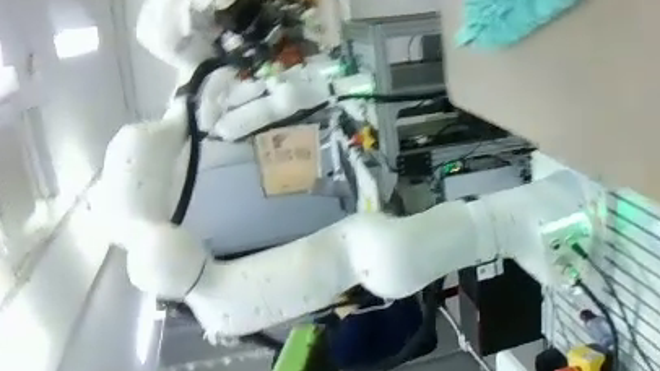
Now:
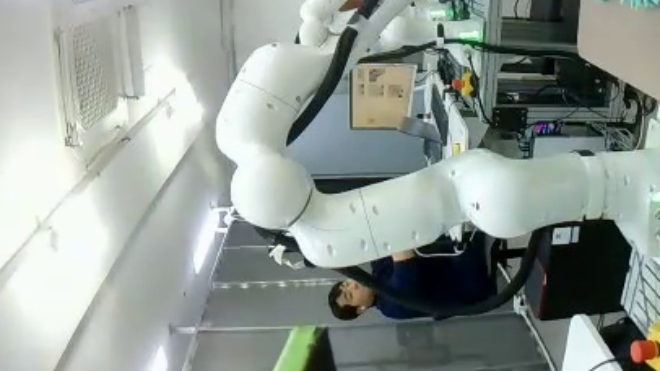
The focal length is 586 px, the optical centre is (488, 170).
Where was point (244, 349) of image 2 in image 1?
out of view
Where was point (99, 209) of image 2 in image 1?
[35, 313]
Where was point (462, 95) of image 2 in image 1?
[365, 148]
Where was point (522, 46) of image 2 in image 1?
[415, 91]
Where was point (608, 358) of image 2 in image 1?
out of view
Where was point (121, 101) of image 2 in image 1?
[38, 204]
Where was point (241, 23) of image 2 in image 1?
[144, 108]
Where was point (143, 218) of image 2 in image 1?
[80, 319]
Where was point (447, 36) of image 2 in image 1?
[339, 94]
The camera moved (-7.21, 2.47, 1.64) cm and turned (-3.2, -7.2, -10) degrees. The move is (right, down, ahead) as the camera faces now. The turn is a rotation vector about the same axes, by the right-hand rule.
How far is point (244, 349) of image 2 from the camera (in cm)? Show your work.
Same point in image 1: out of view, so can't triangulate
Depth by eye ≈ 406.0 cm
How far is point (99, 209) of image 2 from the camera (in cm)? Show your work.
Same point in image 1: (35, 313)
Lens distortion: too large to triangulate
Depth by eye ≈ 279.8 cm
